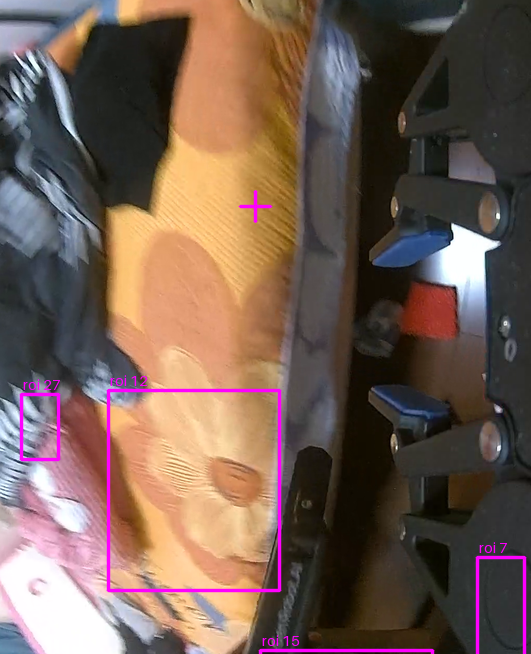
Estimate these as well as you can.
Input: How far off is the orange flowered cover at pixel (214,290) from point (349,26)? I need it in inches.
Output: 13.1
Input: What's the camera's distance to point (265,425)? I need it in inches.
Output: 16.1
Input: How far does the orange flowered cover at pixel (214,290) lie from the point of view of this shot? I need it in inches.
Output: 14.4
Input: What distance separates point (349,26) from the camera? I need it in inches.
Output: 13.0
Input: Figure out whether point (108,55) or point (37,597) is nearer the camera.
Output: point (108,55)
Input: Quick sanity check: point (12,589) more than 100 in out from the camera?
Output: No
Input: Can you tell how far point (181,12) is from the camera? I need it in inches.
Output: 11.1
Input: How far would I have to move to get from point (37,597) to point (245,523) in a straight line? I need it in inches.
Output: 68.9
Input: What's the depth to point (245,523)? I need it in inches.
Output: 17.9
